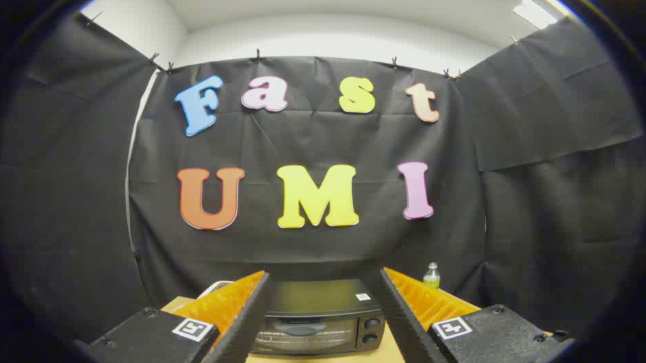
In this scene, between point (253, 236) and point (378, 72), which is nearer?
point (253, 236)

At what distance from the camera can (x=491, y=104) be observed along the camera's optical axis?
989mm

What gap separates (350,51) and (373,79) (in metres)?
0.37

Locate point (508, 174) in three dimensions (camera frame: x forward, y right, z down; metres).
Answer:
(0.873, 0.957, -0.057)

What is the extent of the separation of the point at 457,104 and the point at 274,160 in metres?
1.19

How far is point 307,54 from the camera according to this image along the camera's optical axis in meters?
1.24

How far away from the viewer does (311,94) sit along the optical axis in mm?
1077

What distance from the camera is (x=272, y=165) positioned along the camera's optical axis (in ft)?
3.09

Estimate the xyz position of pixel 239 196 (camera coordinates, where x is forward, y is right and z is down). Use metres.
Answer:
(0.878, -0.342, 0.068)

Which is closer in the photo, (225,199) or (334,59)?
(225,199)

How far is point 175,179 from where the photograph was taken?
2.844 feet

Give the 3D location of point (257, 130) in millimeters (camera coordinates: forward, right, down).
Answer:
(983, -301, -274)

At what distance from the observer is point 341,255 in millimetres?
843

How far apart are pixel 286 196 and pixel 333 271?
0.40 m

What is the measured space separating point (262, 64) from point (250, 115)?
0.42m

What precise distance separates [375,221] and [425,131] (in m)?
0.64

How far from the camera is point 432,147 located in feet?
3.46

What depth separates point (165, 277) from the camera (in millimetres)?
748

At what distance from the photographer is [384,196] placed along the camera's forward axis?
0.94 metres

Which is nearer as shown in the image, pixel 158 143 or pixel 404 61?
pixel 158 143

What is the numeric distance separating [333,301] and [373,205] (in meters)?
0.55
